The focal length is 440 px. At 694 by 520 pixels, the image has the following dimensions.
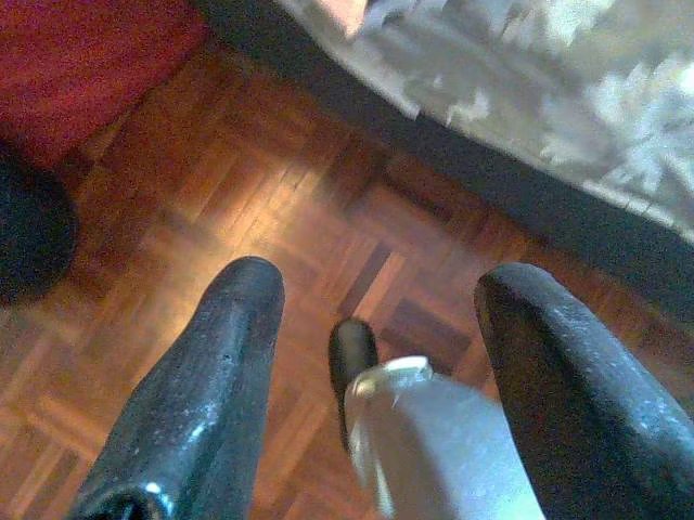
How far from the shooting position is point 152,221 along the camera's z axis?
2.160ft

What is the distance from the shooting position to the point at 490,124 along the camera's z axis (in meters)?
0.403

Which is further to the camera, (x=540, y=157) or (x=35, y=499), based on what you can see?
(x=35, y=499)

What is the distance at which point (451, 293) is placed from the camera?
653mm

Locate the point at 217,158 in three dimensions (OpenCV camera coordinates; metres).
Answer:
(-0.196, -0.151, 0.660)

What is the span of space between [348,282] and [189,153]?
310 millimetres

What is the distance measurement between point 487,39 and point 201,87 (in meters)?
0.489

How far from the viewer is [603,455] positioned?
5.7cm

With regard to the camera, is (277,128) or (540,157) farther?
(277,128)

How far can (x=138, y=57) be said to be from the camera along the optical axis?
0.578 metres

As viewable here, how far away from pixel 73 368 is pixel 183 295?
0.197 meters

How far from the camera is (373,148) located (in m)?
0.659

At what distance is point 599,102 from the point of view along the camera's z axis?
0.299 metres

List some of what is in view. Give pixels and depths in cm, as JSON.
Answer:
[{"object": "parquet floor", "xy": [272, 217], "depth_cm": 65.6}]

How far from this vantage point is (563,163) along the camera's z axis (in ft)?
1.295

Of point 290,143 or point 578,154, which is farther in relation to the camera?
point 290,143

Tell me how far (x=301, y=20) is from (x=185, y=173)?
341 mm

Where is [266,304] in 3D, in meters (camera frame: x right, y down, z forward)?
(-0.015, 0.009, 0.082)
